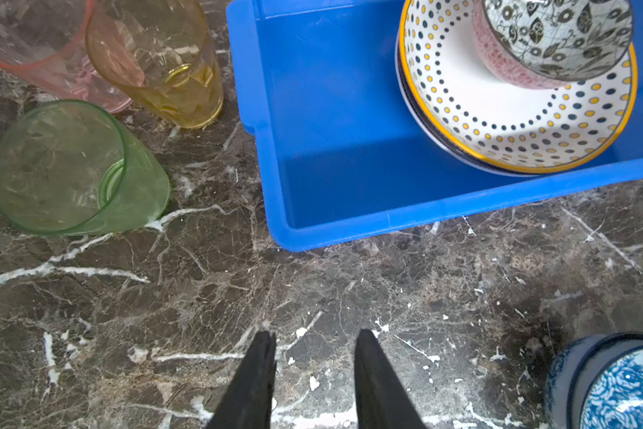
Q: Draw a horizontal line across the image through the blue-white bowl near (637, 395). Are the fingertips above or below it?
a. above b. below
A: a. above
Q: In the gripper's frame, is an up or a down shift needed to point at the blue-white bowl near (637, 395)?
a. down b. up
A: a. down
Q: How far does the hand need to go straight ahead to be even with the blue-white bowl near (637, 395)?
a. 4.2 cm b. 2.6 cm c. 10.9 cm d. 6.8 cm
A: d. 6.8 cm
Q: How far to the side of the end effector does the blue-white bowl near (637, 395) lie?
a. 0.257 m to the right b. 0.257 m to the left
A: a. 0.257 m to the right
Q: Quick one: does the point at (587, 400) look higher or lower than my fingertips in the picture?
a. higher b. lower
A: b. lower
